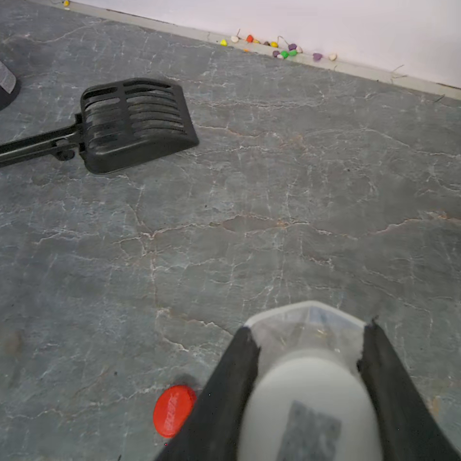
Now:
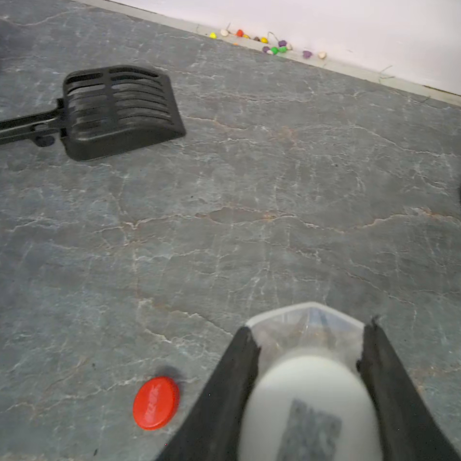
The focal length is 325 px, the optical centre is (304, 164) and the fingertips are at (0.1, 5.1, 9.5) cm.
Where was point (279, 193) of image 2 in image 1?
[291, 200]
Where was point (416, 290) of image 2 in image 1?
[432, 297]
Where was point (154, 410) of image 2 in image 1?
[173, 419]
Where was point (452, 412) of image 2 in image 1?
out of view
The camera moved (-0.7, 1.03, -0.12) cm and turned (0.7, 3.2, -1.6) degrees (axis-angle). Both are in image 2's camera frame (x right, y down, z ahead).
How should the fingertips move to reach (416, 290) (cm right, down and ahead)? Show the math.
Same point in image 1: (432, 297)
Lens distortion: small, but non-square pixels can throw off triangulation
Depth by eye ≈ 29.2 cm
Right of the camera ≈ 10.0 cm
Down from the camera ≈ 10.6 cm
Offset = (right, down, depth) - fingertips = (10.0, 10.6, 29.2) - (0.1, 5.1, 9.5) = (9.9, 5.5, 19.7) cm
Would closing now pinch that exact spot? no
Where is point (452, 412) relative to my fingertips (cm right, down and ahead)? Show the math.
Same point in image 1: out of view, so can't triangulate
Depth by eye ≈ 24.8 cm
Right of the camera ≈ 11.3 cm
Down from the camera ≈ 17.7 cm
Offset = (right, down, depth) - fingertips = (11.3, 17.7, 24.8) - (0.1, 5.1, 9.5) = (11.2, 12.6, 15.3) cm
Would closing now pinch that exact spot? no
